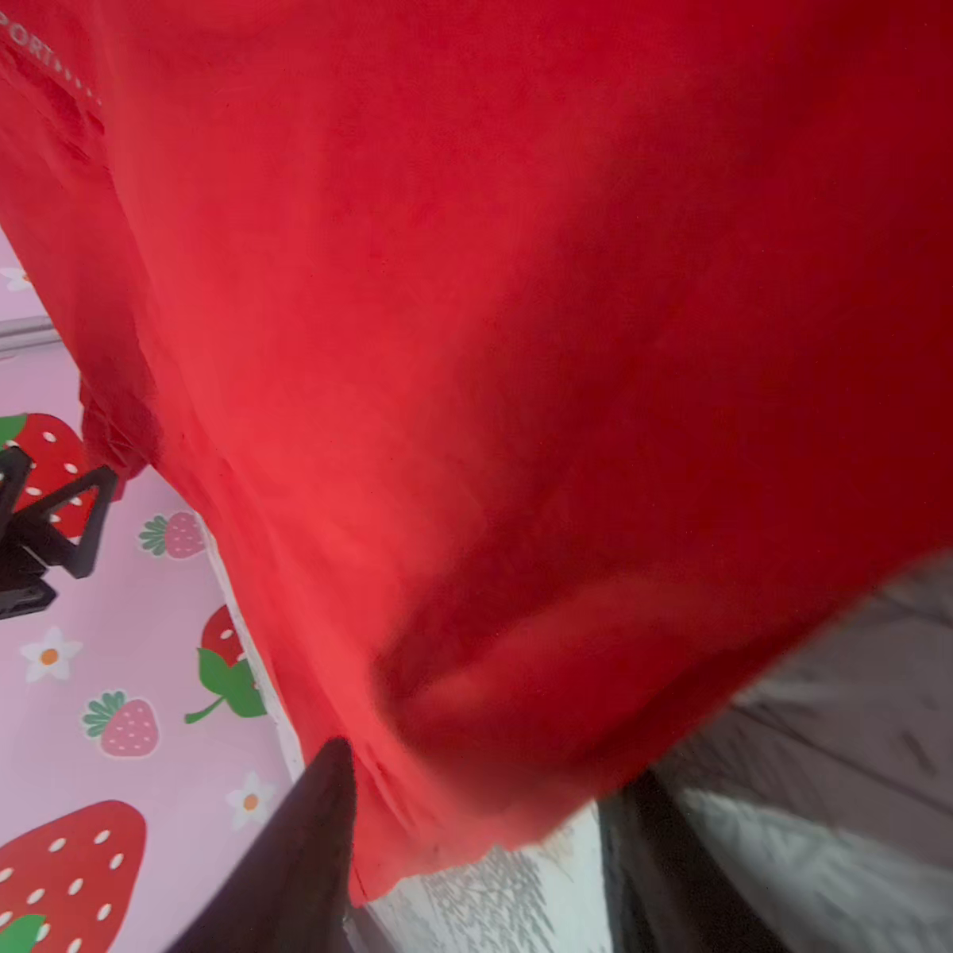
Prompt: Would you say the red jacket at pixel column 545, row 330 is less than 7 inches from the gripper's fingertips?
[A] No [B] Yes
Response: B

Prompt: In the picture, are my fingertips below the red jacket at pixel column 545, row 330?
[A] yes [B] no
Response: A

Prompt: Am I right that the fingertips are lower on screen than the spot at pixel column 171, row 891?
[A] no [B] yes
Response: A

